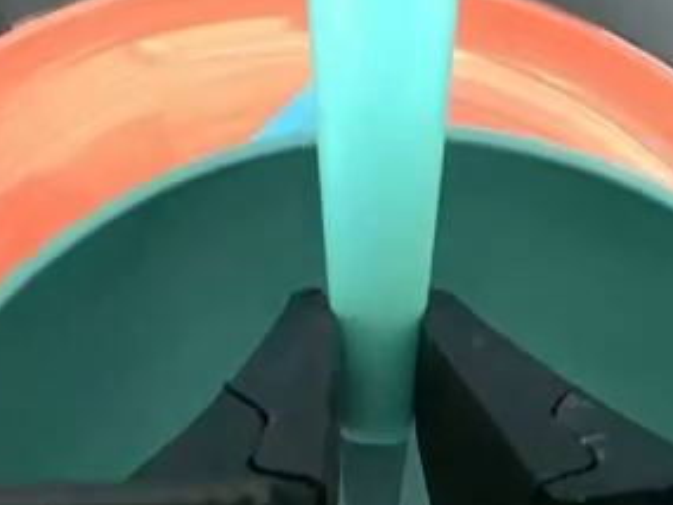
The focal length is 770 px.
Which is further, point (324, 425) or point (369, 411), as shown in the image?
point (369, 411)

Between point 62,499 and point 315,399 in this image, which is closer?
point 62,499

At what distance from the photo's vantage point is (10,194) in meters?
0.18

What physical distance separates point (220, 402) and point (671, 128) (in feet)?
0.49

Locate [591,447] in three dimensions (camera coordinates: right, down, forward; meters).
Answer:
(0.021, 0.016, 0.066)

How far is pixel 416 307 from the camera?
0.320ft

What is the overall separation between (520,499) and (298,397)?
22 millimetres

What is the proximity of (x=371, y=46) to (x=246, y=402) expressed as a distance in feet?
0.12

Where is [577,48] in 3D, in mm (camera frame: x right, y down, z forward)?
(61, -52, 193)

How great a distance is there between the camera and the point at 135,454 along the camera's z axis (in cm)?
13.6

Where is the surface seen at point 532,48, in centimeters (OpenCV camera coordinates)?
(5.1, -5.3, 19.7)

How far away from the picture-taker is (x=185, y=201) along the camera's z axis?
0.12m

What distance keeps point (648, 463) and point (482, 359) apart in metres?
0.02

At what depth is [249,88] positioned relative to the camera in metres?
0.20

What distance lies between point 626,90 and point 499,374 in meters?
0.13

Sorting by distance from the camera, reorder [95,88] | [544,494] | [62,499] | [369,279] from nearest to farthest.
[62,499]
[544,494]
[369,279]
[95,88]

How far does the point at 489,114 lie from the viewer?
190 mm

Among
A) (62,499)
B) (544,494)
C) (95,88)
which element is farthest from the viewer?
(95,88)

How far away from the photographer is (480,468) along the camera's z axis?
0.251 ft

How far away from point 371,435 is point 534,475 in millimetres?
46

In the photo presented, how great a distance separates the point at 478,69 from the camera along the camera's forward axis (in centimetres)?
19.7

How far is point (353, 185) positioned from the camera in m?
0.09
